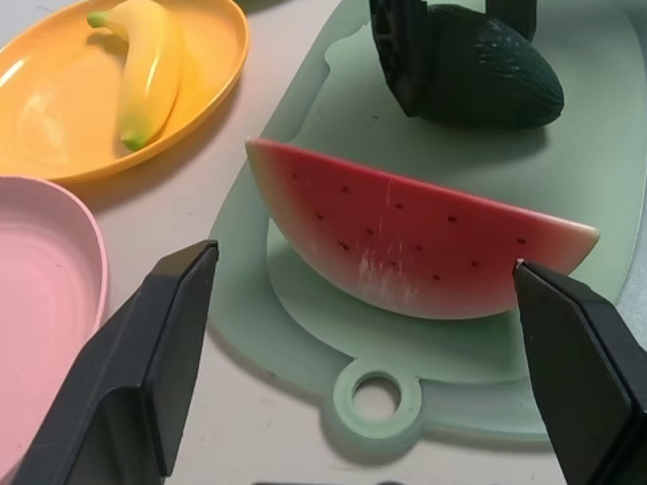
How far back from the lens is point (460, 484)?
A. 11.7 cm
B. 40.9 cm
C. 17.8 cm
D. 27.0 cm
C. 17.8 cm
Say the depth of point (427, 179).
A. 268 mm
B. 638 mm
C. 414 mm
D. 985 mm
A. 268 mm
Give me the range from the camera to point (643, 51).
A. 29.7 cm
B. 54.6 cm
A. 29.7 cm
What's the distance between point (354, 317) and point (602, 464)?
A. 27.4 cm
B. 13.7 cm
B. 13.7 cm
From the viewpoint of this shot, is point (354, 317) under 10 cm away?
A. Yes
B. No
B. No
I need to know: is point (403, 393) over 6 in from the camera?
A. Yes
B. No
A. Yes
